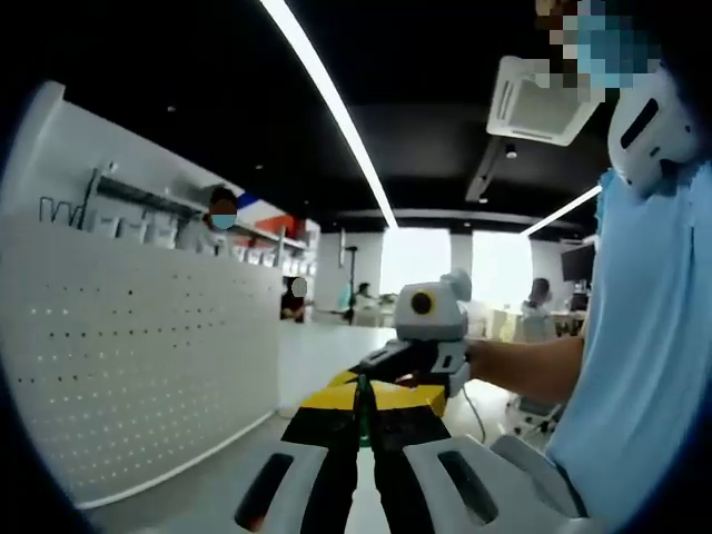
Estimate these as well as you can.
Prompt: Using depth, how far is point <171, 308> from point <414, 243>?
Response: Around 555.3 cm.

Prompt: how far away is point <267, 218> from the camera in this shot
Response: Around 412.1 cm.

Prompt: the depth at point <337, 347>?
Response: Around 122.3 cm.

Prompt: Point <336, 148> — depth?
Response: Around 274.0 cm.

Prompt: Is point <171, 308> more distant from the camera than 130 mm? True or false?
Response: True.

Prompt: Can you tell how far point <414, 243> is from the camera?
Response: Around 552.9 cm.

